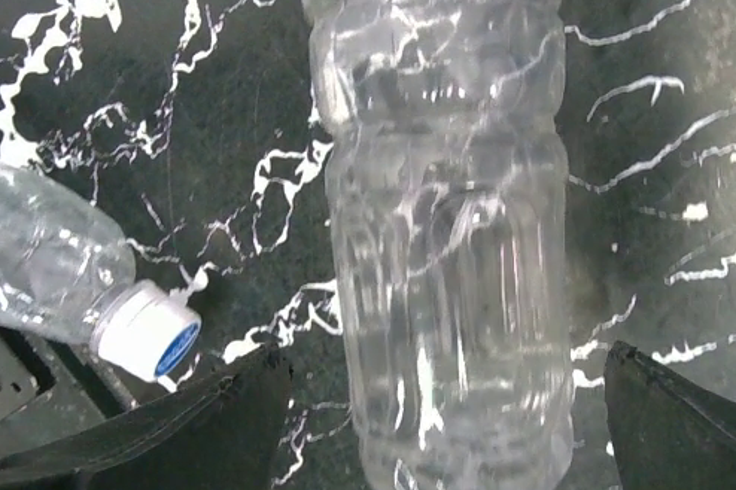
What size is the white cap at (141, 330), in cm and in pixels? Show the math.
True size ≈ 3.2 cm
Endpoints: (110, 309), (181, 358)
Apparent size = √((181 − 110)² + (358 − 309)²) = 86 px
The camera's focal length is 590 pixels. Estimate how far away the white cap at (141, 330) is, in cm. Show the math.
Distance from the camera = focal length × true size / apparent size = 590 × 3.2 / 86 = 22.0 cm
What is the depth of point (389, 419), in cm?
13.9
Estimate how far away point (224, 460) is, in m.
0.11
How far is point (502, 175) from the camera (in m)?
0.13
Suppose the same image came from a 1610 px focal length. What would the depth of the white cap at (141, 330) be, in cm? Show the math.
Distance from the camera = focal length × true size / apparent size = 1610 × 3.2 / 86 = 59.9 cm
